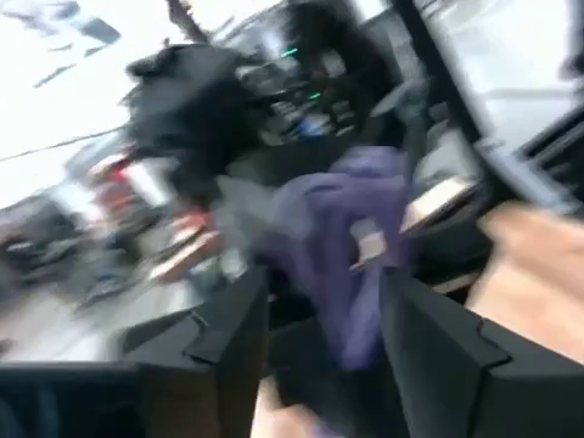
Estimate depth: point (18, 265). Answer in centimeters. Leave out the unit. 485.9
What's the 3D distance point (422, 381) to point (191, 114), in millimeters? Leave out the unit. 152
